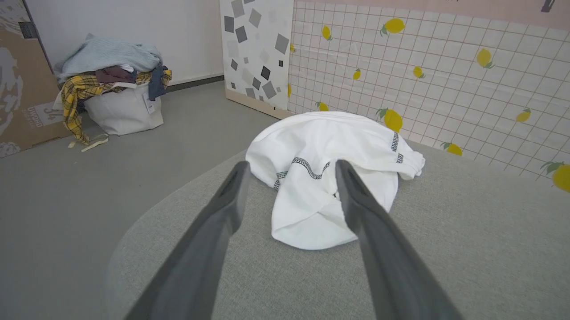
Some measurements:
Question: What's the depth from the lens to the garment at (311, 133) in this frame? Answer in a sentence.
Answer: I'd estimate 0.318 metres.

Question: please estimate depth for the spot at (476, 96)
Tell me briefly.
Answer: 0.739 metres, roughly.

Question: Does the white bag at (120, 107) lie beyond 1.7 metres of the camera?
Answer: No.

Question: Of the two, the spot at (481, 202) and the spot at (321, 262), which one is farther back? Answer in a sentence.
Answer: My answer is the spot at (481, 202).

